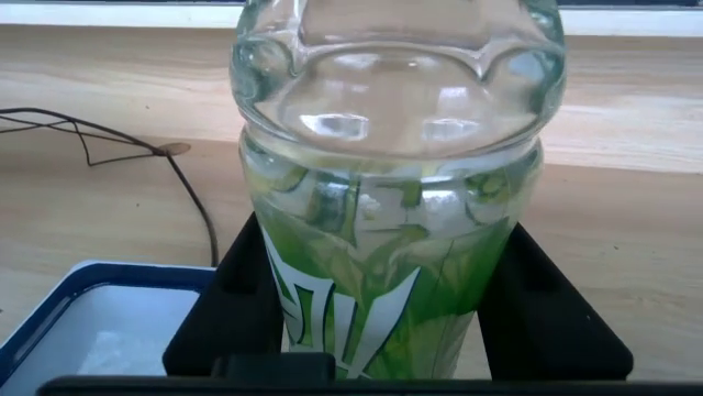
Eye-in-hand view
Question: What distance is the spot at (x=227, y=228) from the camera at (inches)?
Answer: 12.8 in.

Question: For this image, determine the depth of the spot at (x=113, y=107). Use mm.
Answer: Somewhere near 501 mm.

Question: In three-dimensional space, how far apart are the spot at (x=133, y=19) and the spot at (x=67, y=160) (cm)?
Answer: 21.5 cm or so.

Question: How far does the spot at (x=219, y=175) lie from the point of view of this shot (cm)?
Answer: Depth: 41.1 cm.

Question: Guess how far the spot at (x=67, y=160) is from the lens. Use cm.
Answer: Looks like 44.7 cm.

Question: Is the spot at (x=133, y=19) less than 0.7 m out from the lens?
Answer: yep

